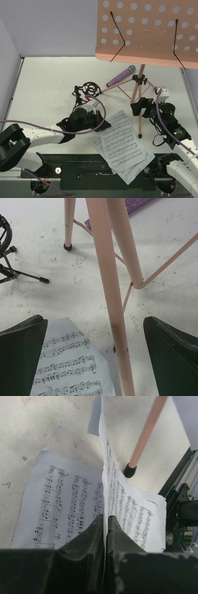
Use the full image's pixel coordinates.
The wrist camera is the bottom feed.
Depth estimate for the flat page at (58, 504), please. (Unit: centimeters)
approx. 23 centimeters
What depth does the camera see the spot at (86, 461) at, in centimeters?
approx. 27 centimeters
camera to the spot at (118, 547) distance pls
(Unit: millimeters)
approx. 80 millimeters
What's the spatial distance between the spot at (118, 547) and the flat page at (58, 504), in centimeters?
approx. 17 centimeters
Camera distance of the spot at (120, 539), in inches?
approx. 4 inches
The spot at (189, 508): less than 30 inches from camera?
yes
